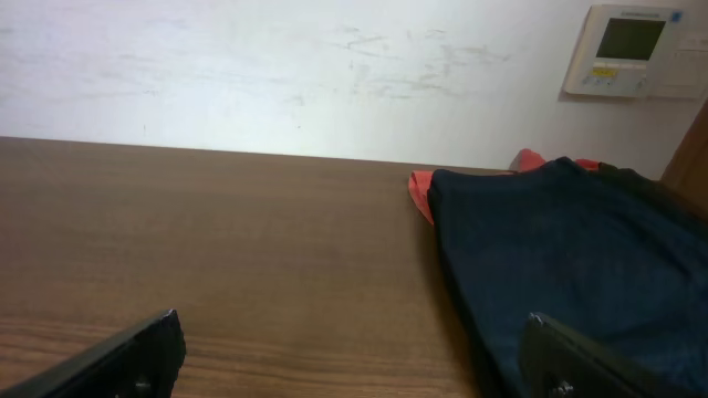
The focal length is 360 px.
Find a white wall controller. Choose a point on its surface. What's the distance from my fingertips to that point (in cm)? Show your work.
Where the fingertips would meet: pixel (349, 329), depth ≈ 9.5 cm
White wall controller: pixel (629, 50), depth ≈ 55.4 cm
Forward = object depth − fingertip depth = 55.4 − 9.5 = 45.9 cm
Right of the fingertips ≈ 43.4 cm
Down from the fingertips ≈ -26.5 cm
Total distance = √(forward² + right² + down²) = √(45.9² + 43.4² + (-26.5)²) = 68.5 cm
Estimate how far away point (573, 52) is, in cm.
56.5
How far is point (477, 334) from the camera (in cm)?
26.9
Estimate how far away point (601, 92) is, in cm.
59.0
